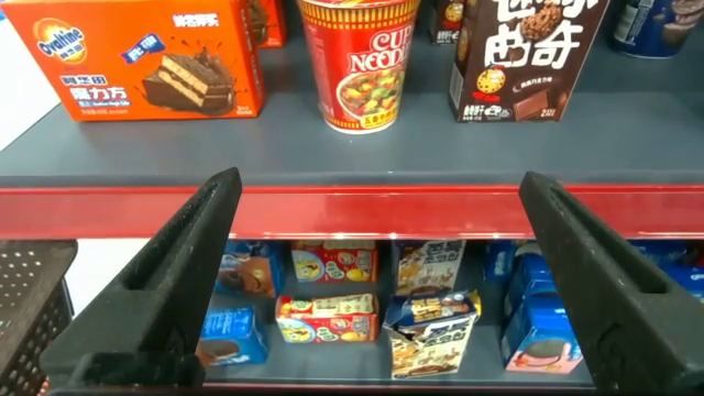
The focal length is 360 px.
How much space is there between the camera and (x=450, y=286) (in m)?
0.658

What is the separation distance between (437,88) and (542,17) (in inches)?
4.79

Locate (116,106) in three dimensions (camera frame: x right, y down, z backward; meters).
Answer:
(-0.213, -0.086, -0.326)

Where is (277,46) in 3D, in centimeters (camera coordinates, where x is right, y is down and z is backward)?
(-9.2, -19.5, -45.6)

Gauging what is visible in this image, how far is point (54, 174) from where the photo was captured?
28.2 cm

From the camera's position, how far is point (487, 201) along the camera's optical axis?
0.850ft

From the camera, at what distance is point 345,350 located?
1.980ft

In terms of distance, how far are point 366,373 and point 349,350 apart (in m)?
0.046

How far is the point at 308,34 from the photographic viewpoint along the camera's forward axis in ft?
0.848

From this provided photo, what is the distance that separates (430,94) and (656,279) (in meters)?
0.305

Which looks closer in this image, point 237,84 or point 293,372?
point 237,84

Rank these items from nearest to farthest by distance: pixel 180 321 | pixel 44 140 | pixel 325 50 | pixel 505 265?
1. pixel 180 321
2. pixel 325 50
3. pixel 44 140
4. pixel 505 265

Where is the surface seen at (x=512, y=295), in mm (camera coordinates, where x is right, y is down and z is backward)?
(270, 157, -597)

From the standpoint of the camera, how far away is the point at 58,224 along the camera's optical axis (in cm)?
29.3

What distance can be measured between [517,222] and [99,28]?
1.156 feet

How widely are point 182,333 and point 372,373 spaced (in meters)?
0.561

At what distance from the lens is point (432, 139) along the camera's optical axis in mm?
296

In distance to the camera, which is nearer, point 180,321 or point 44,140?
point 180,321

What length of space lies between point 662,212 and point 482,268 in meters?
0.452

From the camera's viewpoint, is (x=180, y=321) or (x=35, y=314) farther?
(x=35, y=314)

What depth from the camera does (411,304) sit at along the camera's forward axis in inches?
19.12

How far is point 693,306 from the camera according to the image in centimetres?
7.1

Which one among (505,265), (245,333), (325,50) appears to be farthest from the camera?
(505,265)
